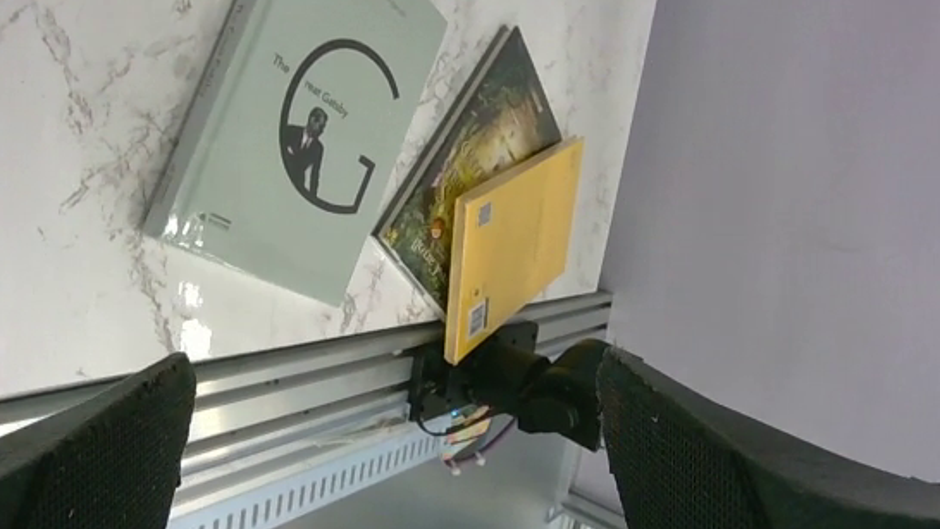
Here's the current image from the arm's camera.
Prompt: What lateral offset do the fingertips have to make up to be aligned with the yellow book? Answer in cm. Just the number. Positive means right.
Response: 10.0

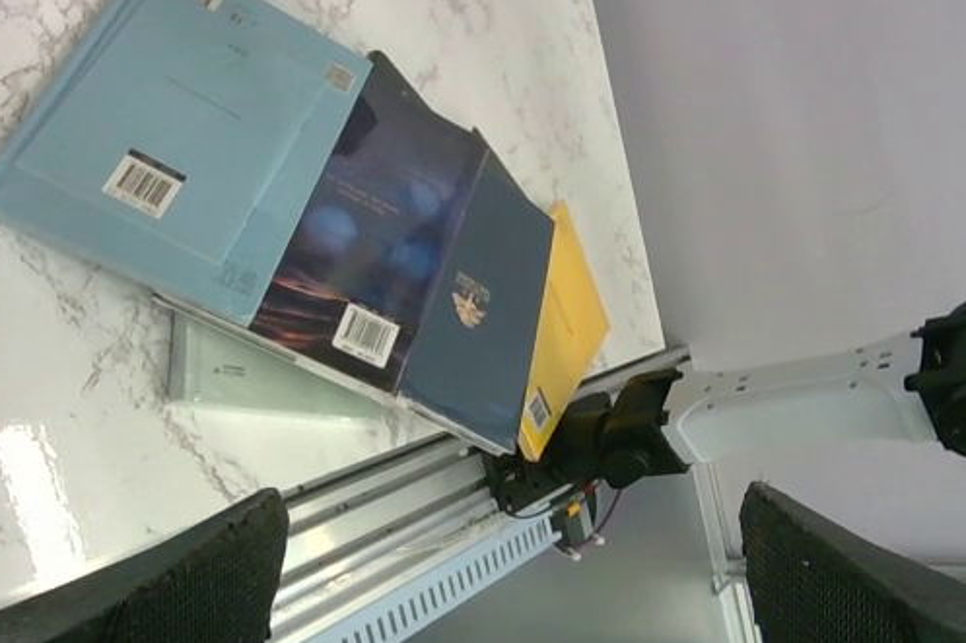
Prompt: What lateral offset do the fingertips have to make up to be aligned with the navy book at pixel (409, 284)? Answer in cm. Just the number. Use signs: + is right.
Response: -6.8

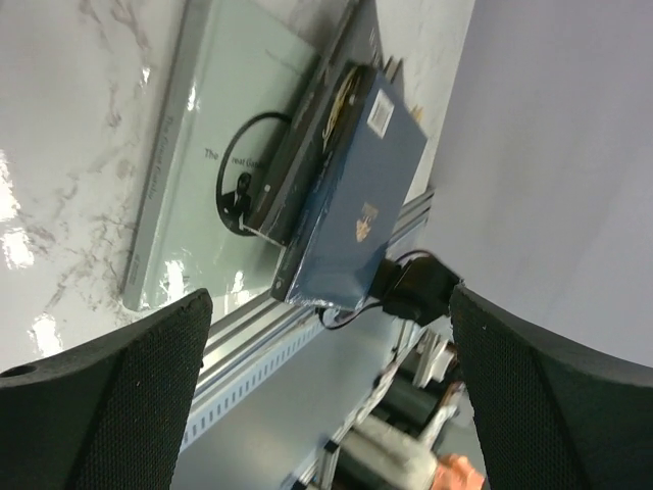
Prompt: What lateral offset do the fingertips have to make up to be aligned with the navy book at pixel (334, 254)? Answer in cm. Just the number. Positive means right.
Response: 0.4

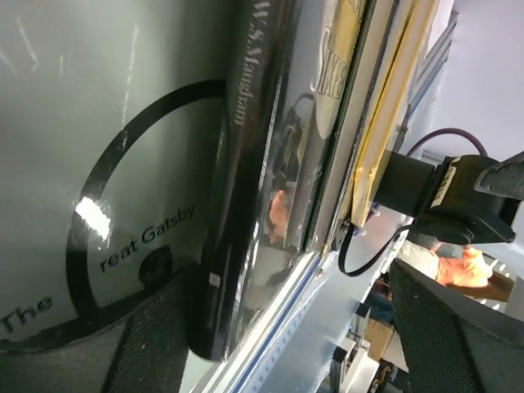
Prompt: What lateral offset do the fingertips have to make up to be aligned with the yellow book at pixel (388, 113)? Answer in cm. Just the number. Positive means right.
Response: 6.3

